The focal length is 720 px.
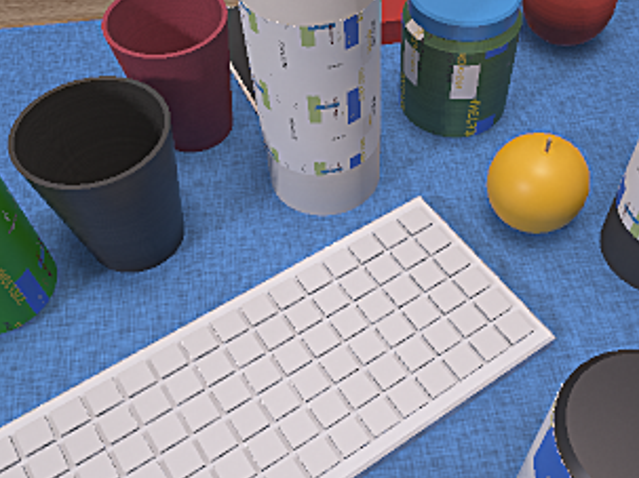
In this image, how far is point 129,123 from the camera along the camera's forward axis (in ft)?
1.469

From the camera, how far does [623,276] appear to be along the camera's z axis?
432 millimetres

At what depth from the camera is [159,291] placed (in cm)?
45.2

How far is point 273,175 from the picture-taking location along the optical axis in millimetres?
479

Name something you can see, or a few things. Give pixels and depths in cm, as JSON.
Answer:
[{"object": "can", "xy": [627, 466], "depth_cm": 25.8}]

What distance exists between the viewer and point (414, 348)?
39.7 centimetres

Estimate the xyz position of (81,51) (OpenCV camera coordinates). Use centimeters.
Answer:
(-18.8, -14.9, 59.5)

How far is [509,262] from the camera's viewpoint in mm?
448

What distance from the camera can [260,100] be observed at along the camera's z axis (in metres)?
0.424

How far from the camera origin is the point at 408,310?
412 millimetres

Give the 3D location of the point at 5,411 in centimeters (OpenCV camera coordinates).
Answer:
(-17.3, 9.7, 41.1)
